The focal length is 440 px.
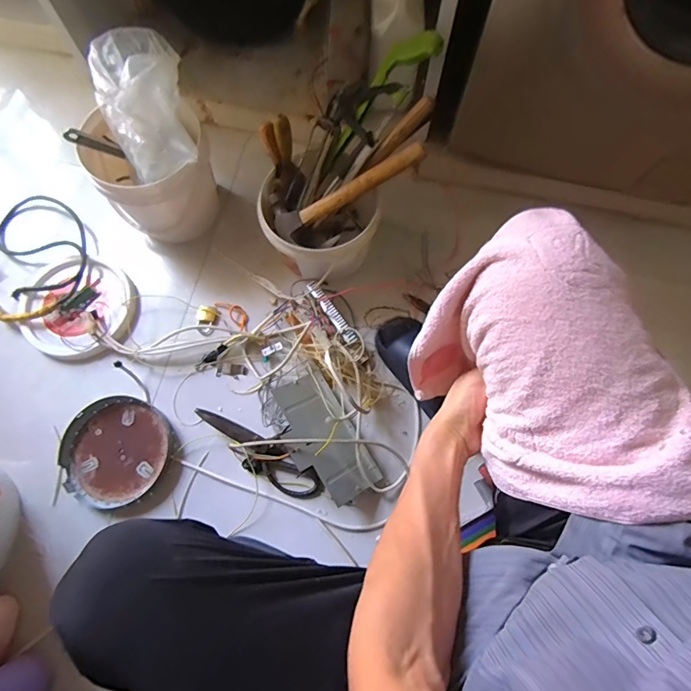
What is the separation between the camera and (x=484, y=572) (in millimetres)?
399

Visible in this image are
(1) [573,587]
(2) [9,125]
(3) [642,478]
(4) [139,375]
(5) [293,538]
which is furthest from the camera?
(2) [9,125]

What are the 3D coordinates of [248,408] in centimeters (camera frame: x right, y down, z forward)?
(-18.7, 12.2, 84.7)

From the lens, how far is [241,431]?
81.1 centimetres

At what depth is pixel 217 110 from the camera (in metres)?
1.01

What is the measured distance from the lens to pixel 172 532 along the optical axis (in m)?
0.40

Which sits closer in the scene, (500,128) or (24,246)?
(500,128)

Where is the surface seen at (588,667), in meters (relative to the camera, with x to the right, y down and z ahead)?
(0.136, 0.181, 0.245)

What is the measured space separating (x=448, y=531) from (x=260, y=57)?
3.678ft

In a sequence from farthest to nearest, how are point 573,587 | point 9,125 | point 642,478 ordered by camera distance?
1. point 9,125
2. point 642,478
3. point 573,587

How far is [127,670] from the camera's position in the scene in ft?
1.13

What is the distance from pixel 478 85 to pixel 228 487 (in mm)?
858

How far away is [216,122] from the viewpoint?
40.42 inches

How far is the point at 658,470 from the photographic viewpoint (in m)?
0.35

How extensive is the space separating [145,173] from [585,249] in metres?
0.74

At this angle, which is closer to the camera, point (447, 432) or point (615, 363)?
point (615, 363)

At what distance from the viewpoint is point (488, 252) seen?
399 mm

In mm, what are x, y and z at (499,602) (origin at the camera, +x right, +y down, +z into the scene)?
(132, 221, 376)

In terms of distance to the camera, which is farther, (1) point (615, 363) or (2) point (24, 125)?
(2) point (24, 125)

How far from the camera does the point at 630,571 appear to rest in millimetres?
311

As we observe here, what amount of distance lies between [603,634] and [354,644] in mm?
173

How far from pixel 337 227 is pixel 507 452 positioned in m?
0.67

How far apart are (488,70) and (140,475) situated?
95.5 cm
